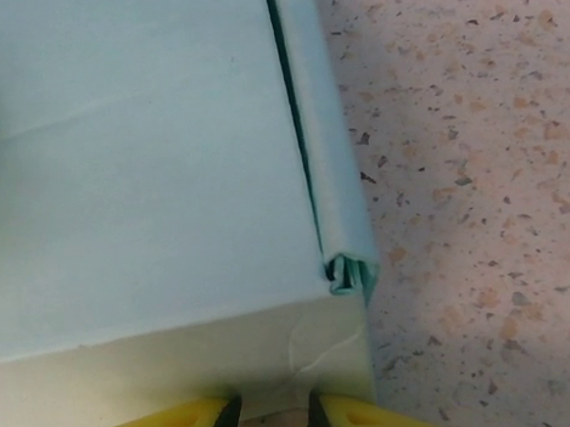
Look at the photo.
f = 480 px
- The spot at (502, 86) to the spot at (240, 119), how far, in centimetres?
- Approx. 6.9 cm
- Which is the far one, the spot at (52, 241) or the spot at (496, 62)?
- The spot at (496, 62)
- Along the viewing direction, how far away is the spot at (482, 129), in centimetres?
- Approx. 11.1 cm
